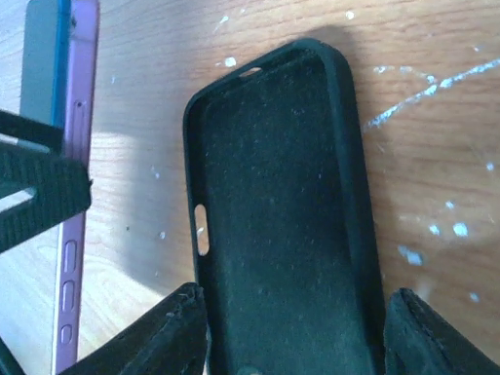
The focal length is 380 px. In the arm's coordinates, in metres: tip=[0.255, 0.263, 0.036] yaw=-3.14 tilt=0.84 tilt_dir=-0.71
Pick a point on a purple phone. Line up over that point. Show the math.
Purple phone: at (84, 9)
Spot straight below the gripper: (344, 283)
Error right in the picture: about -0.057 m
Error up in the picture: about 0.081 m
Picture right, in the arm's axes = (cos(yaw), sin(yaw)) = (cos(-3.14), sin(-3.14)) = (-1.000, -0.002)
Picture up, in the arm's axes = (-sin(yaw), cos(yaw)) = (0.002, -1.000)
Move = error right * picture right + error up * picture up = -0.057 * (-1.000, -0.002) + 0.081 * (0.002, -1.000) = (0.057, -0.081) m
New position = tip + move = (0.255, 0.263) + (0.057, -0.081) = (0.312, 0.182) m
Distance to move = sqrt(0.057^2 + (-0.081)^2) = 0.099 m
Already lined up (within 0.02 m)? 0.099 >= 0.02, so no
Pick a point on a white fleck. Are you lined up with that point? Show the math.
White fleck: at (461, 230)
Spot straight below the gripper: (344, 283)
Error right in the picture: about 0.031 m
Error up in the picture: about 0.017 m
Picture right, in the arm's axes = (cos(yaw), sin(yaw)) = (cos(-3.14), sin(-3.14)) = (-1.000, -0.002)
Picture up, in the arm's axes = (-sin(yaw), cos(yaw)) = (0.002, -1.000)
Move = error right * picture right + error up * picture up = 0.031 * (-1.000, -0.002) + 0.017 * (0.002, -1.000) = (-0.031, -0.017) m
New position = tip + move = (0.255, 0.263) + (-0.031, -0.017) = (0.224, 0.246) m
Distance to move = sqrt((-0.031)^2 + (-0.017)^2) = 0.035 m
Lined up (within 0.02 m)? 0.035 >= 0.02, so no
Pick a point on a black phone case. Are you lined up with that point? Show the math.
Black phone case: at (288, 274)
Spot straight below the gripper: (344, 283)
Error right in the picture: about -0.023 m
Error up in the picture: about -0.001 m
Picture right, in the arm's axes = (cos(yaw), sin(yaw)) = (cos(-3.14), sin(-3.14)) = (-1.000, -0.002)
Picture up, in the arm's axes = (-sin(yaw), cos(yaw)) = (0.002, -1.000)
Move = error right * picture right + error up * picture up = -0.023 * (-1.000, -0.002) + (-0.001) * (0.002, -1.000) = (0.023, 0.001) m
New position = tip + move = (0.255, 0.263) + (0.023, 0.001) = (0.278, 0.264) m
Distance to move = sqrt(0.023^2 + 0.001^2) = 0.023 m
Lined up (within 0.02 m)? 0.023 >= 0.02, so no
